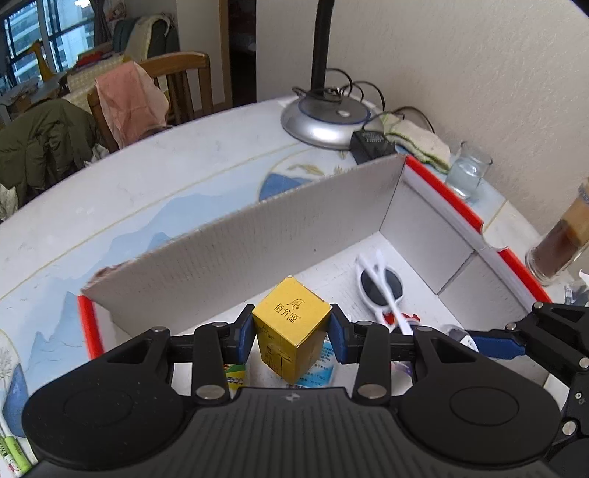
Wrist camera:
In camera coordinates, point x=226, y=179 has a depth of 14 in.
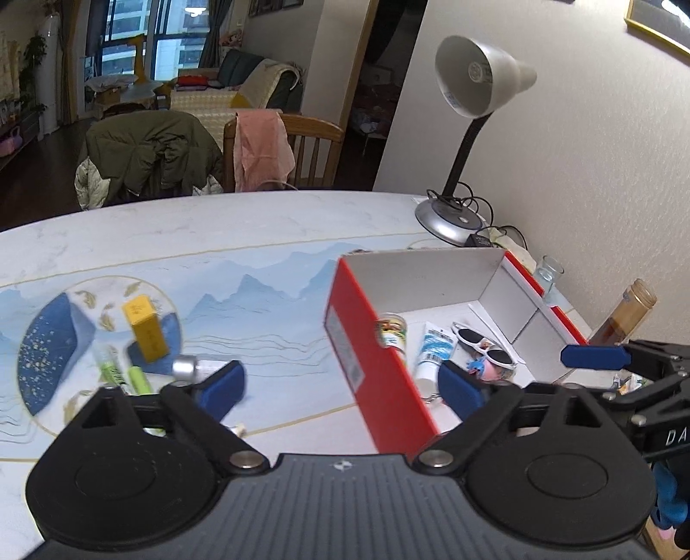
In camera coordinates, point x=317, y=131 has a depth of 44 in.
